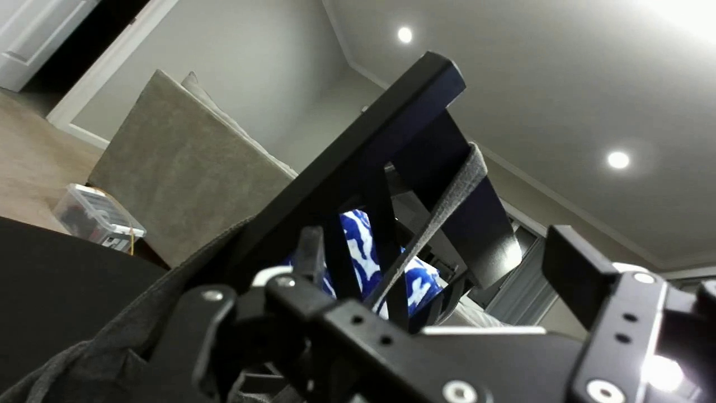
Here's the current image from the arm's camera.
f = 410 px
Which is nearer to us in this shot, the spot at (426, 79) or the spot at (419, 341)? The spot at (419, 341) is in front.
Estimate the distance from the camera to the spot at (287, 85). Round it. 4.6 m from the camera.
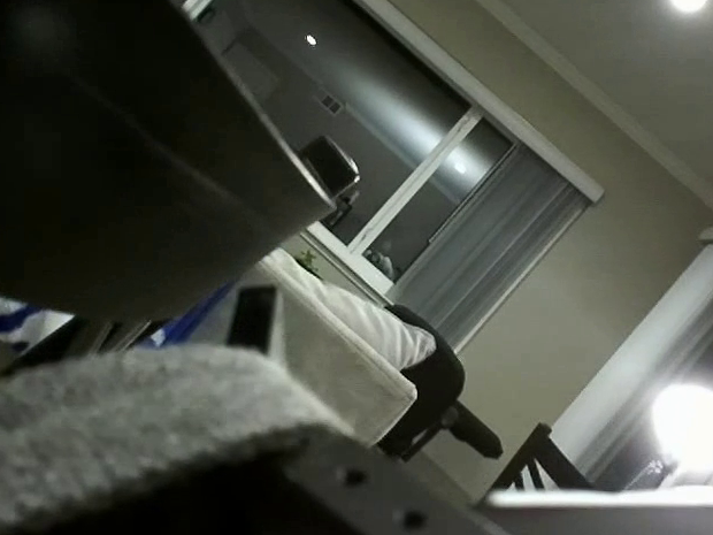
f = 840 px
Which is nearer to us in this shot, the spot at (280, 273) or the spot at (498, 418)? The spot at (280, 273) is in front.
Estimate the distance from the camera to the spot at (114, 128). Round it. 0.1 m from the camera.
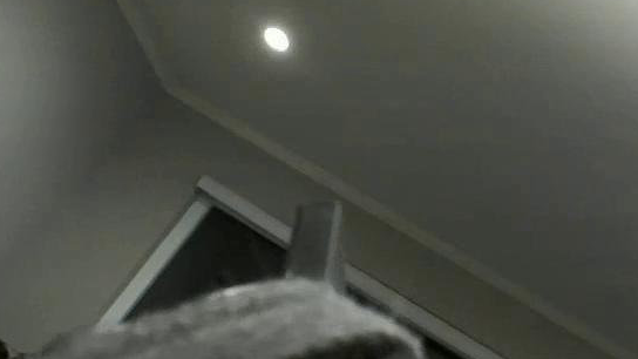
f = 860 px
Which is nearer to us in this shot, the spot at (323, 333) or the spot at (354, 100)? The spot at (323, 333) is in front.
Estimate the distance from the camera to the spot at (470, 272). Round it. 4.8 m from the camera.
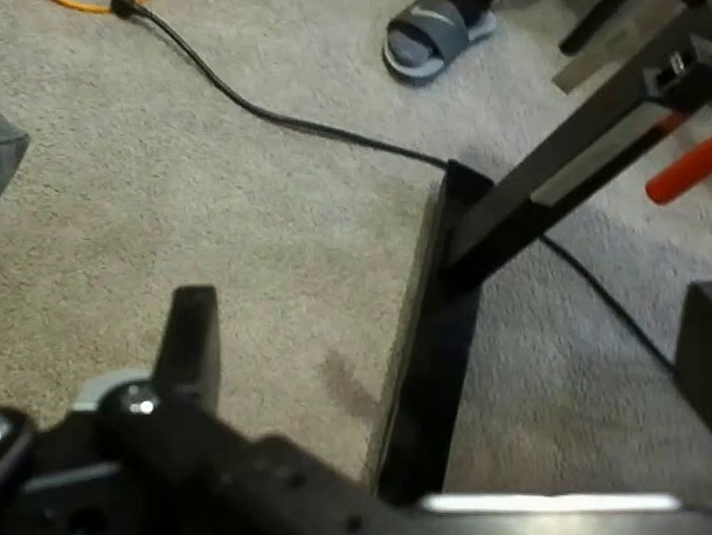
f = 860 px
Which is nearer to us in this shot, the spot at (703, 479) or the spot at (350, 468)? The spot at (350, 468) is in front.
Estimate the distance from the camera to the spot at (448, 82). Round it. 1.4 m from the camera.
